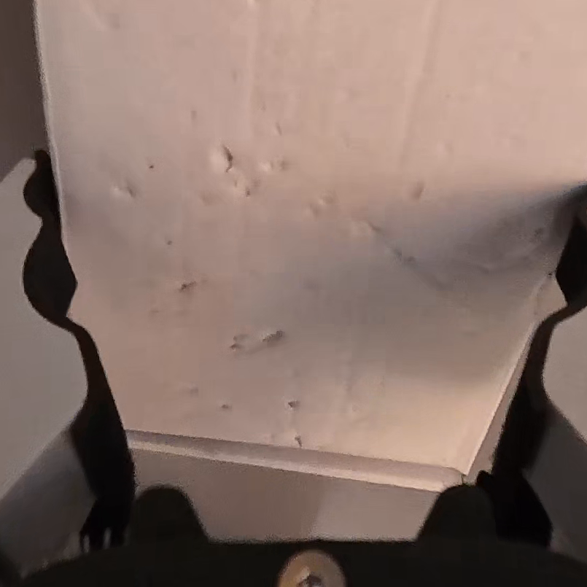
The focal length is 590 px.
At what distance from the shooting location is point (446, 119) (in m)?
0.099

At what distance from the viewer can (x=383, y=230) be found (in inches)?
4.59

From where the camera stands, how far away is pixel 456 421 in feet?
0.510

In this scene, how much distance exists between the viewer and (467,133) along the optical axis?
101mm

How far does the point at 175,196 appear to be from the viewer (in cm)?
11.5

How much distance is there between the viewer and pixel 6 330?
85 millimetres

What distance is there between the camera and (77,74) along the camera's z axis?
0.099 metres
